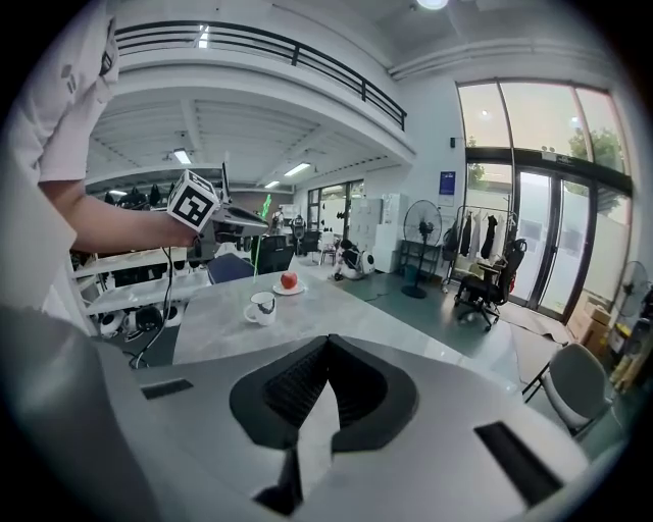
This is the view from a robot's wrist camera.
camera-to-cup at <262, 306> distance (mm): 430
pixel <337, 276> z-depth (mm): 3192
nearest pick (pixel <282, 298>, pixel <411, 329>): pixel <411, 329>
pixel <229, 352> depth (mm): 337
